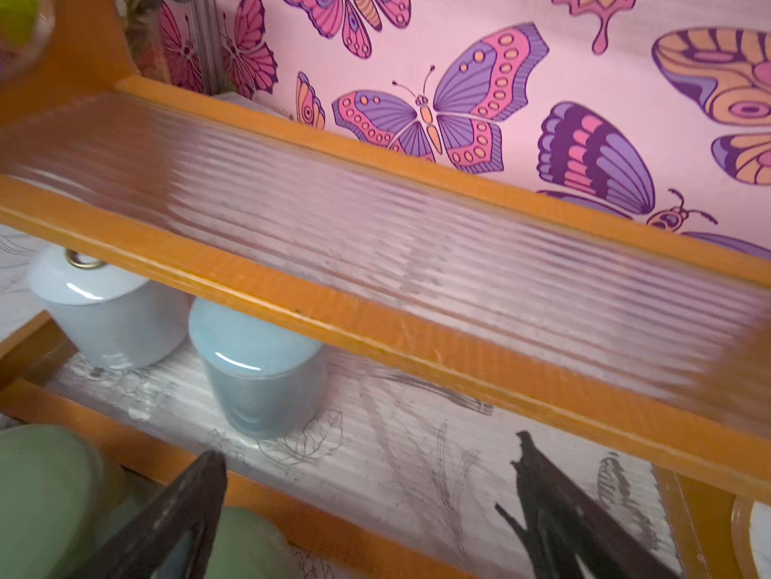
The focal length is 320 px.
### Pushing it toward the image centre, which direction does the white canister located at (121, 314) go: right or left?
Right

### From the camera's view, which side of the white canister located at (121, 314) faces away from the light blue canister located at (265, 365), left or right, so a sideways reach there won't hit the light blue canister located at (265, 365)?
Left

